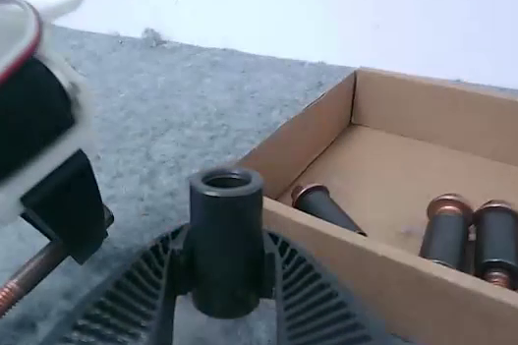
Any idea how wide the black sleeve @ 225,231 is? The estimated width of the black sleeve @ 225,231 is 0.8 inches.
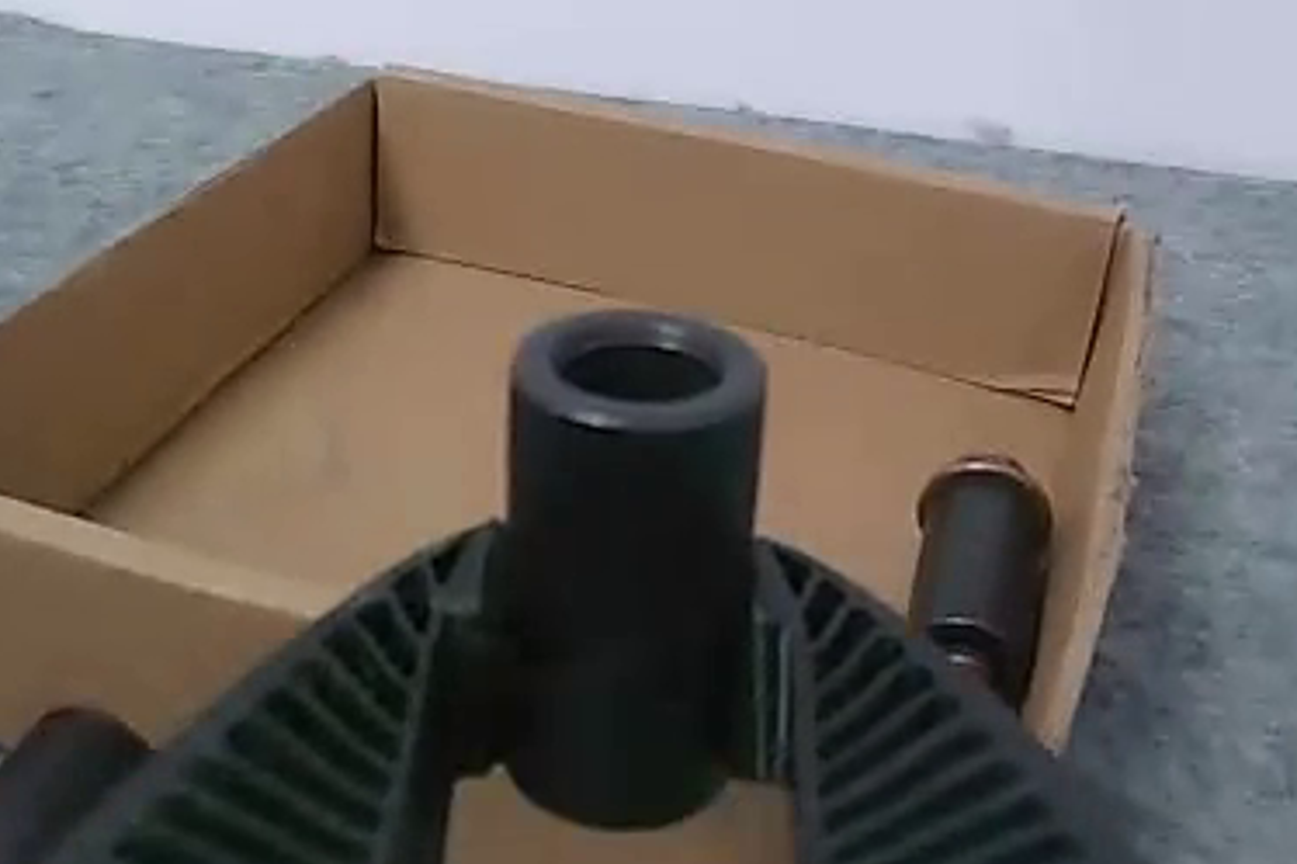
Any idea how wide the upright black sleeve @ 632,463 is? The estimated width of the upright black sleeve @ 632,463 is 0.7 inches.
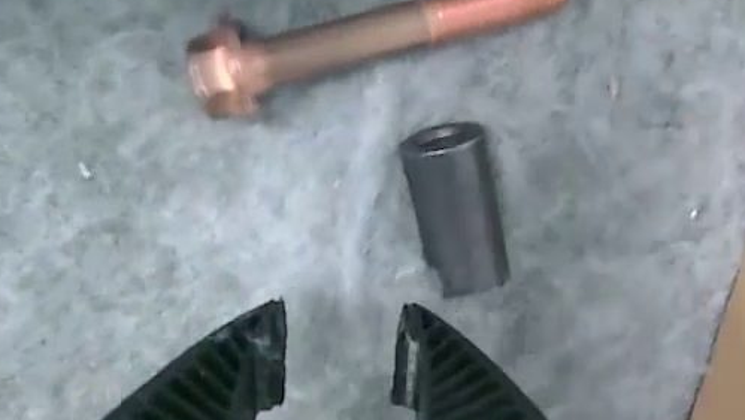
Any idea how wide the short black sleeve @ 456,207 is? The estimated width of the short black sleeve @ 456,207 is 0.7 inches.
